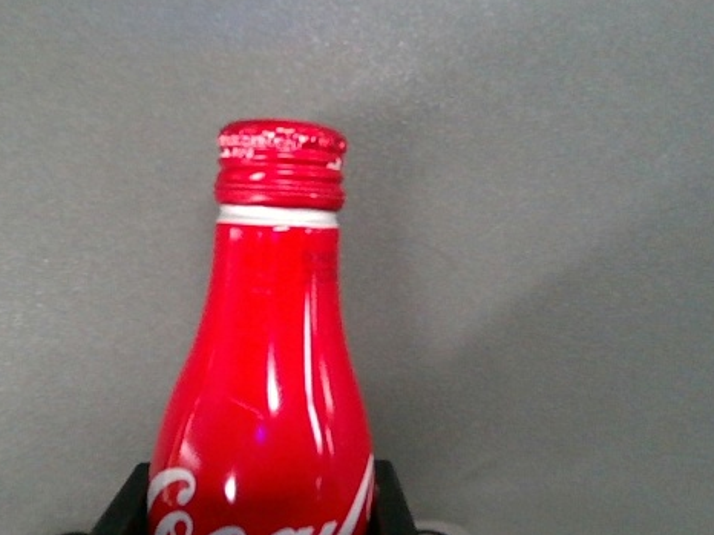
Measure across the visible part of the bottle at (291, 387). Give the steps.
True span ≈ 3.6 cm
Opposite edges: (175, 387), (357, 387)
Span in the image = 357 − 175 = 182 px
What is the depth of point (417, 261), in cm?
15.7
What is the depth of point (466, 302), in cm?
15.8
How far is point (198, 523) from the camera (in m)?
0.11
